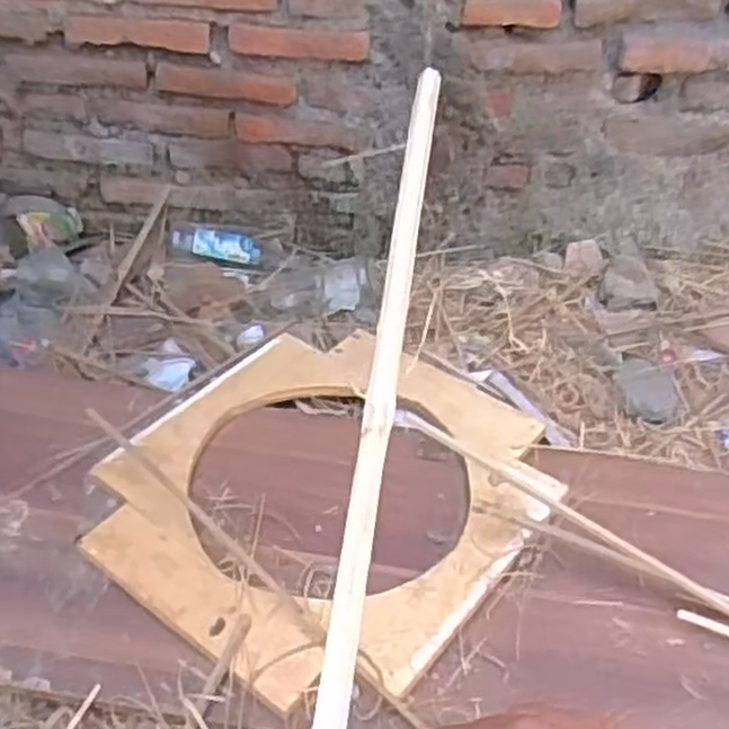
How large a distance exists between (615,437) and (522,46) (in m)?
0.58

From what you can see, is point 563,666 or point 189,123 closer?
point 563,666

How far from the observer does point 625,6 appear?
127.6 centimetres

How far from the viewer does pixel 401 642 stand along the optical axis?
2.894ft

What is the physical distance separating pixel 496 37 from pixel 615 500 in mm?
685

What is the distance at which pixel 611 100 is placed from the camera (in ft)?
4.47

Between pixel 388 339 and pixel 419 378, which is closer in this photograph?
pixel 388 339

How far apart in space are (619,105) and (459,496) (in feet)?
2.29

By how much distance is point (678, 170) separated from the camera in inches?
55.73

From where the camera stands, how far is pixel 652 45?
4.305ft

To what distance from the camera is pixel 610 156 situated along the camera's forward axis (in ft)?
4.55

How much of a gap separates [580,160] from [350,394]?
0.55 meters

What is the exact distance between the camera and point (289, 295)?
4.541ft

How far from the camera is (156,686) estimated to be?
2.791 feet

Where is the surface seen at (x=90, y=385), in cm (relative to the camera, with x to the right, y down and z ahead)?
(-37.1, 2.9, 119.7)

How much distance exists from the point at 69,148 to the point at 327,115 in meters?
0.42

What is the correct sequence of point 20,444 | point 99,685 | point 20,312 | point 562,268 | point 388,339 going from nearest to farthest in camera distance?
point 388,339, point 99,685, point 20,444, point 20,312, point 562,268

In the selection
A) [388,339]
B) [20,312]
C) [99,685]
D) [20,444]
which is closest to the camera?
[388,339]

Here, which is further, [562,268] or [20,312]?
[562,268]

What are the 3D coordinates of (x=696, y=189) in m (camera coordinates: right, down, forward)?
(0.537, -0.282, 1.438)

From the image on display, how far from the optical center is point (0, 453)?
1.06 m

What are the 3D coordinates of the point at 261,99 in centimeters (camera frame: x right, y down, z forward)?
(-15.4, -39.7, 133.5)

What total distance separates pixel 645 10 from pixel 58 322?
0.96 metres
